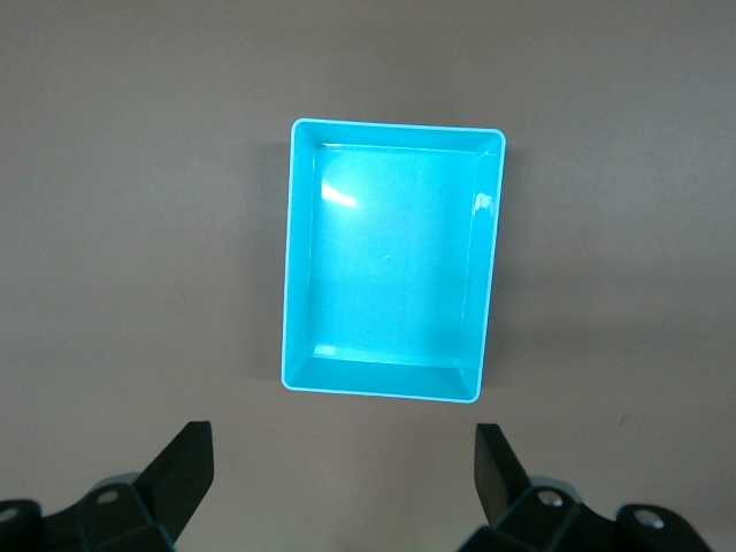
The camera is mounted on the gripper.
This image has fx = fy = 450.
[request] What lateral correction lines the TCP up with the blue container at (x=300, y=252) (centimeters)? Reply in plain English.
[reply] Measured left/right from the fingertips, the blue container at (x=300, y=252) sits 8.2 cm left.
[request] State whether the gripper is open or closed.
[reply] Open
[request] Guess how far the blue container at (x=300, y=252) is from the lens. [centimeters] Reply in plain English.
[reply] The depth at the blue container at (x=300, y=252) is 57.6 cm.
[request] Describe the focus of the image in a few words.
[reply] Mostly sharp and clear
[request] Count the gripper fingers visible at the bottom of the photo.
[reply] There are two gripper fingers visible.
